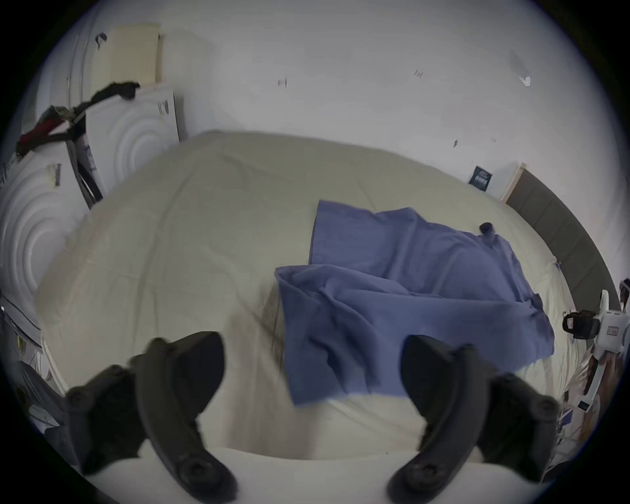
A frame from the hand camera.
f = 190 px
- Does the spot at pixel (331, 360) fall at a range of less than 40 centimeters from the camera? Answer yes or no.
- yes
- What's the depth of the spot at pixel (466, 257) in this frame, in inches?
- 12.3 inches
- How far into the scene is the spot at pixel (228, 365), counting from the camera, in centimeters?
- 15.5 centimeters
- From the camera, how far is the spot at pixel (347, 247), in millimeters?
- 280 millimeters
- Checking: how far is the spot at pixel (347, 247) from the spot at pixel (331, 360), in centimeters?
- 16.6 centimeters
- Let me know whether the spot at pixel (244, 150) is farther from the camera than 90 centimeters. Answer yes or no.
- no
